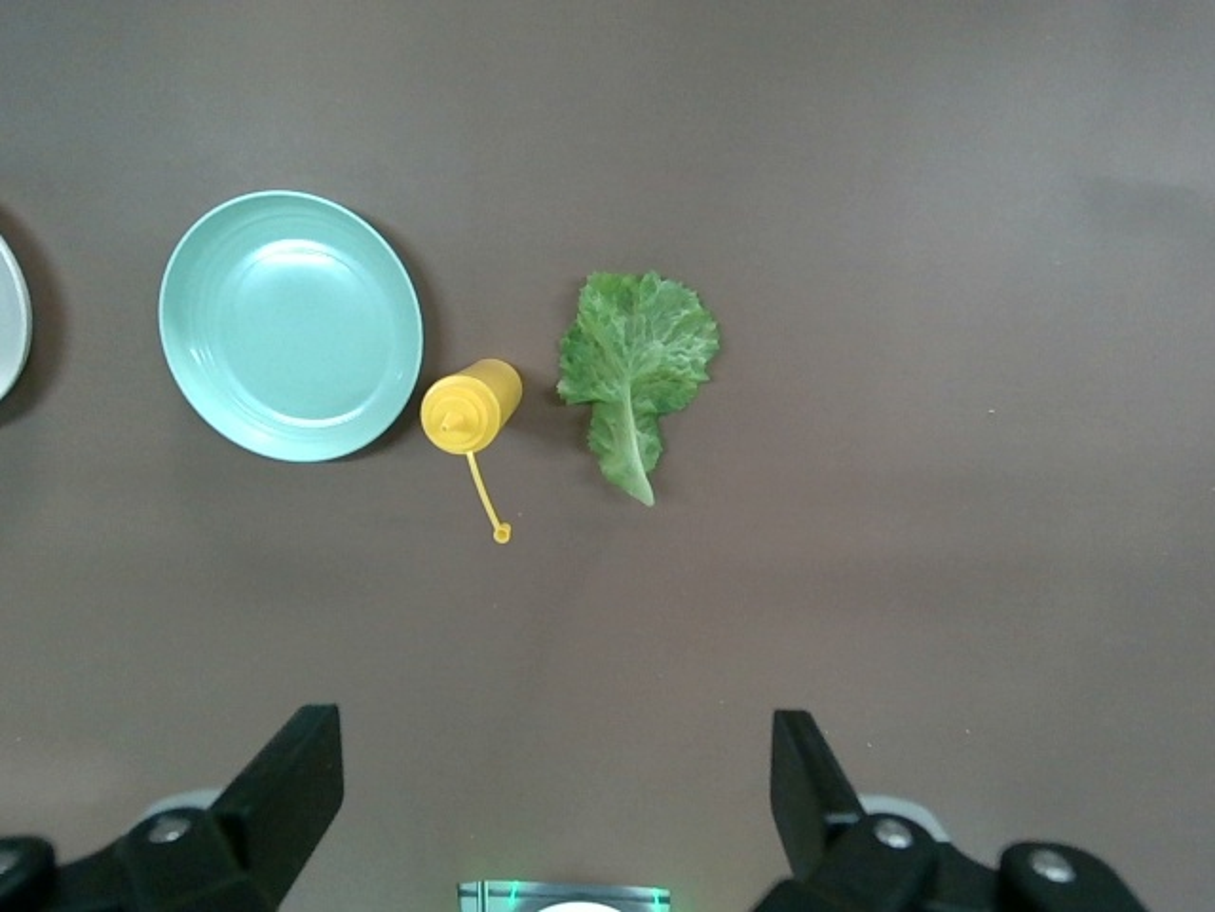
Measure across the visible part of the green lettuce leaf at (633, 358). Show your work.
Physical span ≈ 14.2 cm
Edges: (593, 452), (668, 279)
Span in pixels = √((668 − 593)² + (452 − 279)²) = 189 px
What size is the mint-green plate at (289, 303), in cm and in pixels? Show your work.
Physical span ≈ 19.8 cm
Edges: (291, 192), (291, 460)
Span in pixels = 460 − 192 = 268 px
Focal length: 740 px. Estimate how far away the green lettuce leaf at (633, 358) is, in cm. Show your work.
Depth = focal length × physical span ÷ span in pixels = 740 × 14.2 ÷ 189 = 55.6 cm
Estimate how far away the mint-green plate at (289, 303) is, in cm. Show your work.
Depth = focal length × physical span ÷ span in pixels = 740 × 19.8 ÷ 268 = 54.7 cm
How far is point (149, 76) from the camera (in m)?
0.53
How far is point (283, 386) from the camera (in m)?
0.57
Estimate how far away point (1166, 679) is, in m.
0.61
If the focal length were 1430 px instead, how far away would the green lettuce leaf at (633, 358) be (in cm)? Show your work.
Depth = focal length × physical span ÷ span in pixels = 1430 × 14.2 ÷ 189 = 107.4 cm
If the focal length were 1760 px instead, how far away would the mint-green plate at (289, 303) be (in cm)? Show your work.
Depth = focal length × physical span ÷ span in pixels = 1760 × 19.8 ÷ 268 = 130.0 cm
